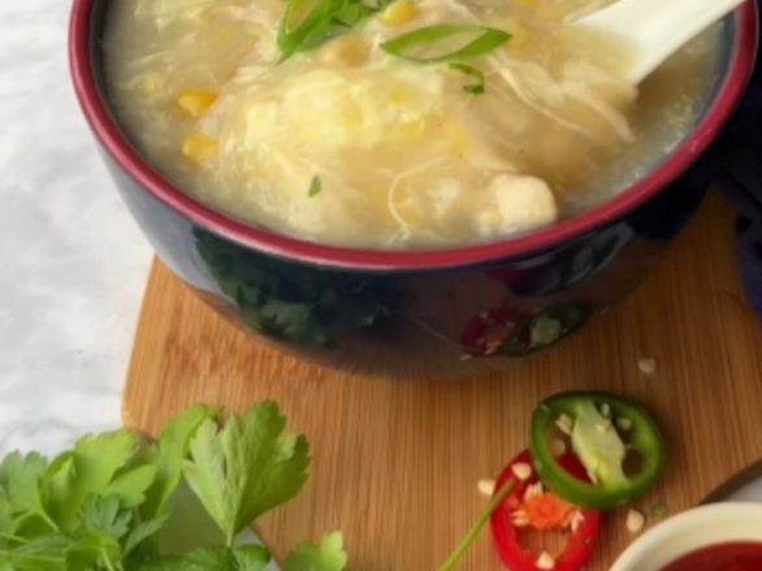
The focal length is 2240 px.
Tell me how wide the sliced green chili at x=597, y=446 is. 3.0 cm
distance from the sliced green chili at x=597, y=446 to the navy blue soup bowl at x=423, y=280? 7.3 cm
